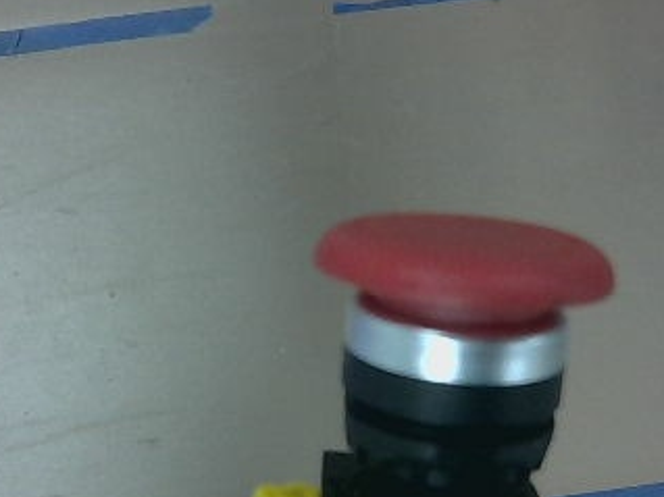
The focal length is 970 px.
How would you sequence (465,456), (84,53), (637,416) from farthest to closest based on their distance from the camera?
1. (637,416)
2. (84,53)
3. (465,456)

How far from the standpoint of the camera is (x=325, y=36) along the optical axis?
0.417 meters

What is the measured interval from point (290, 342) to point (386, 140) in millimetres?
99

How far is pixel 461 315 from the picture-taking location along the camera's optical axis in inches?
5.10

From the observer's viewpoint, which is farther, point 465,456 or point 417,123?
point 417,123

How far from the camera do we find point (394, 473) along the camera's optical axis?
13.3cm

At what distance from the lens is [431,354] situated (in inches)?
5.05

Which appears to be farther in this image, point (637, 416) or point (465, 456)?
point (637, 416)

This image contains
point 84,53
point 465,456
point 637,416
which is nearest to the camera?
point 465,456

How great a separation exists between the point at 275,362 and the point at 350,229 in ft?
0.954

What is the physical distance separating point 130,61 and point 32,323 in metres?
0.122

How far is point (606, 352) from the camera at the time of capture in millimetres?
440

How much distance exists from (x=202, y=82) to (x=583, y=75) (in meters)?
0.165

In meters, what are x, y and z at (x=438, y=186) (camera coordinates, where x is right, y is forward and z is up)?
(0.047, 0.427, 0.027)

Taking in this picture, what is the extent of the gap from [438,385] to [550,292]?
21mm

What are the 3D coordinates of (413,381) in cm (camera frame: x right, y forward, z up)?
(1.1, 12.9, -1.8)

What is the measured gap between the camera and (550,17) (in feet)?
1.383

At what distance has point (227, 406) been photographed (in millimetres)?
434

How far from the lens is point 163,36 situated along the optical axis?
16.29 inches

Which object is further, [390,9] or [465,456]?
[390,9]

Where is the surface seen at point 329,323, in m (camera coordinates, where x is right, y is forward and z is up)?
(-0.001, 0.432, -0.034)

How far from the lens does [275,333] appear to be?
43.1cm

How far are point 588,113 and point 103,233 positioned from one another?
21.9 centimetres
